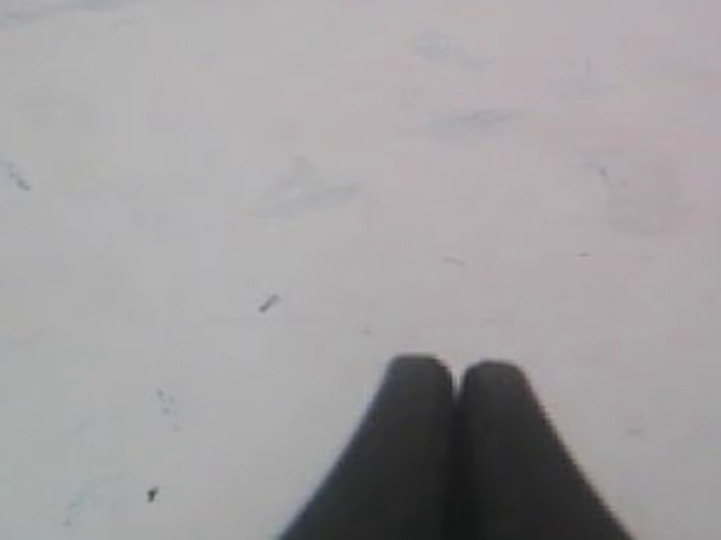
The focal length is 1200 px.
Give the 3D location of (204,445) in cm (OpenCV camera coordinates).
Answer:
(-3.9, 4.4, 31.6)

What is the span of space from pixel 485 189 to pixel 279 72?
0.101m

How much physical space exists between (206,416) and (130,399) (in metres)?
0.022

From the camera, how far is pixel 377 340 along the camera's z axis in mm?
339

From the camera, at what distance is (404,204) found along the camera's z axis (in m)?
0.382

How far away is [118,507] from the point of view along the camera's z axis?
0.306 meters

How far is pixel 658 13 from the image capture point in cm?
45.9

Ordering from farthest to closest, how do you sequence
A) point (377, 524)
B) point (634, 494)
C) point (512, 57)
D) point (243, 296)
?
1. point (512, 57)
2. point (243, 296)
3. point (634, 494)
4. point (377, 524)

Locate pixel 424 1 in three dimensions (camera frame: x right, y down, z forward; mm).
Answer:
(25, -108, 475)

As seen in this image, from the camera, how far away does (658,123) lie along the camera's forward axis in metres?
0.404

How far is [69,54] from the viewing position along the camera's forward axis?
17.99 inches

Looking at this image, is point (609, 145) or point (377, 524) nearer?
point (377, 524)

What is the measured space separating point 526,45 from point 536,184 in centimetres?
8.5

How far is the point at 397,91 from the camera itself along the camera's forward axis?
0.428m

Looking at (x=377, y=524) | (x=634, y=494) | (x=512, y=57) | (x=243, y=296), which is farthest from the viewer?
(x=512, y=57)

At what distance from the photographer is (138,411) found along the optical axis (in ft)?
1.075

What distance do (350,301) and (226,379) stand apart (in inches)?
1.68

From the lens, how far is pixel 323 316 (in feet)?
1.141

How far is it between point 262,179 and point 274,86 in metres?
0.054

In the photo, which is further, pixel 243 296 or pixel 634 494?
pixel 243 296

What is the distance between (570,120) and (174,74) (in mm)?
146

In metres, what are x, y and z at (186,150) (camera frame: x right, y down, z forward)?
(-0.058, -0.040, 0.409)

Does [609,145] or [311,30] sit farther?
[311,30]
